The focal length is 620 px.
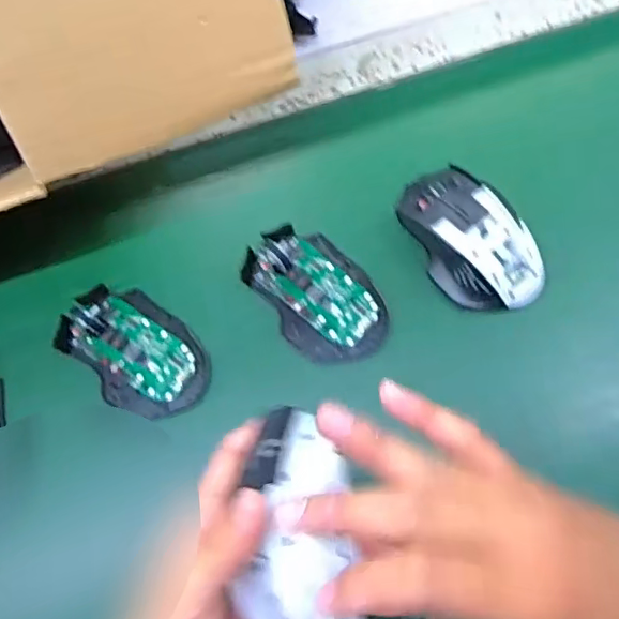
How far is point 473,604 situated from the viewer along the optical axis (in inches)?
8.57

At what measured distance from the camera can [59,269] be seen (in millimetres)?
484

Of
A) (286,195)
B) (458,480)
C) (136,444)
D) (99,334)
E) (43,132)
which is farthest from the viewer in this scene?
(286,195)

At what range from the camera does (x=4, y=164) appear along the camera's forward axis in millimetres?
402

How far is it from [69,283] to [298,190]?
212 millimetres

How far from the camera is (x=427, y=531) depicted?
0.745 feet

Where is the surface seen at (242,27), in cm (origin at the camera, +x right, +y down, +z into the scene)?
(-4.0, -16.9, 36.9)

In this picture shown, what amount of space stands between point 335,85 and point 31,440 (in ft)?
1.207

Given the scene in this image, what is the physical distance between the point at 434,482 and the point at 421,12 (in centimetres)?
44.3

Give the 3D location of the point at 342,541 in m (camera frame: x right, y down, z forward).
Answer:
(0.013, 0.095, 0.260)

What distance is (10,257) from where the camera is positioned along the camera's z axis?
87.3 cm

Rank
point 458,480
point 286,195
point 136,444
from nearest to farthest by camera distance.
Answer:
point 458,480 < point 136,444 < point 286,195

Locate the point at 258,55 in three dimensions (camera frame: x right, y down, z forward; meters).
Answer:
(-0.031, -0.156, 0.377)

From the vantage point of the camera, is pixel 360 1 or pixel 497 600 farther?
pixel 360 1

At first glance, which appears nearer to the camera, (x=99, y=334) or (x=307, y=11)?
(x=99, y=334)

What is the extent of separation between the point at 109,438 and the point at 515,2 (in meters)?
0.499

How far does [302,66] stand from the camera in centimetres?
52.2

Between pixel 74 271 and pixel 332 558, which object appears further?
pixel 74 271

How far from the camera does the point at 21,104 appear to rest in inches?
13.54

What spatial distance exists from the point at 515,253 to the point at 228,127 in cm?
25.6

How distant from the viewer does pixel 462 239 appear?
42.3cm

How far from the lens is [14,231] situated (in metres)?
0.873

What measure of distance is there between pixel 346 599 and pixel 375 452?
0.054m
